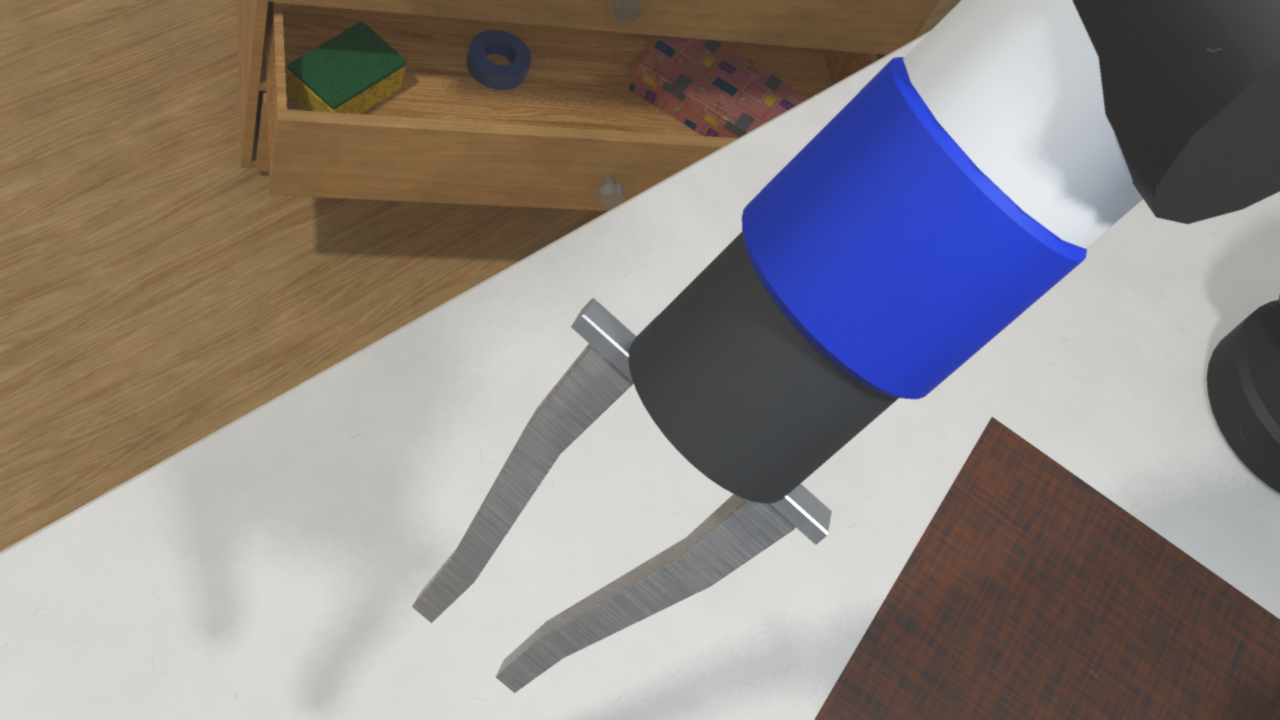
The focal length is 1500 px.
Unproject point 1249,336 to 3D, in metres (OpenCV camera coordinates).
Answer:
(0.326, -0.013, 0.803)

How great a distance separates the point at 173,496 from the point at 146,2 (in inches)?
44.17

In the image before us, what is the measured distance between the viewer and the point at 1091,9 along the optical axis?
34.6 cm

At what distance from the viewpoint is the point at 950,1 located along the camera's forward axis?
197.7cm

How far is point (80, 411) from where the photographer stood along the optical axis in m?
1.34

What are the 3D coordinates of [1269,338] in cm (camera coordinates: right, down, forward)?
(33.8, -1.2, 80.6)

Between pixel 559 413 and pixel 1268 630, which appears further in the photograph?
pixel 1268 630

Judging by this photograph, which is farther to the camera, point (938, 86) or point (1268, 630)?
point (1268, 630)

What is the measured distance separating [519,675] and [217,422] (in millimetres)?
950

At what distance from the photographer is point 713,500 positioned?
698 mm

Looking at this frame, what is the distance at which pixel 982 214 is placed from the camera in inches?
14.48

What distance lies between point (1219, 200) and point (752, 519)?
16.0cm

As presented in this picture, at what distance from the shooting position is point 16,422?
132.3 centimetres

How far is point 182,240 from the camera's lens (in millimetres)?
1465

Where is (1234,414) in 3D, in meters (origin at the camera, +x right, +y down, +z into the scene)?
(0.315, 0.029, 0.794)

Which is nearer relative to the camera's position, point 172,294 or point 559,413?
point 559,413

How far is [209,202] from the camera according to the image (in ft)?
4.91

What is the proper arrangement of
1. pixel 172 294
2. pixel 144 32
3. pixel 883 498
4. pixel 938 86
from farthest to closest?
pixel 144 32 > pixel 172 294 > pixel 883 498 > pixel 938 86

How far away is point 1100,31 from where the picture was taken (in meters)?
0.34

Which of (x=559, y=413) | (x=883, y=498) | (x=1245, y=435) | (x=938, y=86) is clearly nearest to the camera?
(x=938, y=86)

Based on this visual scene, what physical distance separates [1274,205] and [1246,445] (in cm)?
20.1

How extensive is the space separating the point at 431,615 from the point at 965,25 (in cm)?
25.3

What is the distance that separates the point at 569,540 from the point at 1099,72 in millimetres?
375
